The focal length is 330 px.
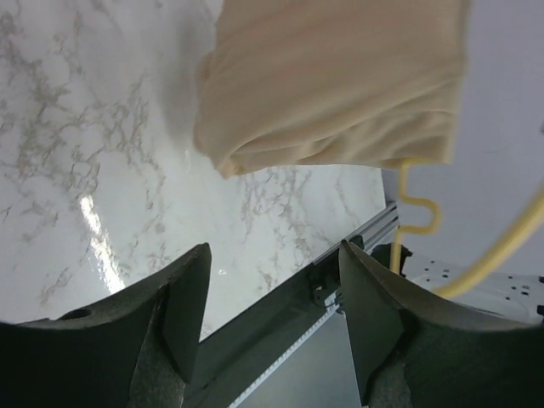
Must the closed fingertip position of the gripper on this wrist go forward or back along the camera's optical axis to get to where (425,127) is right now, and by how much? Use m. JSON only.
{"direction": "forward", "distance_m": 0.060}

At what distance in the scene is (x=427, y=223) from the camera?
2.829 feet

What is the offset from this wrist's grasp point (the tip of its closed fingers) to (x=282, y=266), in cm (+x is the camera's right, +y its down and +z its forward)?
(1.1, 8.6, 42.3)

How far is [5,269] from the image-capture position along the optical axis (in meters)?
0.30

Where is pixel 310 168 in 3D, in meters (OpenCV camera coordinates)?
(0.063, -0.070, 0.627)

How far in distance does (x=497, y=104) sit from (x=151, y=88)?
67.3 cm

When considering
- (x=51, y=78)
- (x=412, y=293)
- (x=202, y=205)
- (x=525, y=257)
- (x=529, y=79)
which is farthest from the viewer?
(x=525, y=257)

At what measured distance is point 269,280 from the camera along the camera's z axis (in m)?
0.55

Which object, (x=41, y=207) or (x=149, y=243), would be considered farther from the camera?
(x=149, y=243)

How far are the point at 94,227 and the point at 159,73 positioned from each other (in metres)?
0.20

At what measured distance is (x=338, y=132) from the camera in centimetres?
22.5

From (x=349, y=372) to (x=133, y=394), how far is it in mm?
756

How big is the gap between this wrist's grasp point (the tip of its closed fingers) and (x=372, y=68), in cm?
14.0

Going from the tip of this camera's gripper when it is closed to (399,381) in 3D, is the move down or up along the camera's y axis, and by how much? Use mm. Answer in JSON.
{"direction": "down", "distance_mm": 19}

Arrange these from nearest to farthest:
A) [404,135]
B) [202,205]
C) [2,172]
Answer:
[404,135]
[2,172]
[202,205]

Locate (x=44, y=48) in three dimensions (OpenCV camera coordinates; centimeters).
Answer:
(-22.7, -15.3, 32.1)

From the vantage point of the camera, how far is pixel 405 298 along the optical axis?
83 mm

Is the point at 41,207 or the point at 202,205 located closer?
the point at 41,207

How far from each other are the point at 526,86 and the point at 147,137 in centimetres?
70.2

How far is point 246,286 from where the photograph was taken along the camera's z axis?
513 millimetres

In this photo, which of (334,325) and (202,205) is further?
(334,325)

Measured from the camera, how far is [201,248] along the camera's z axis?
12.8 cm

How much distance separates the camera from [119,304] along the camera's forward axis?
78mm

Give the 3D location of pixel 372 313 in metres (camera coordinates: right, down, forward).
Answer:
(0.026, 0.029, 0.090)

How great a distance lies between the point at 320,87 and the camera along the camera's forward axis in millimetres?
220
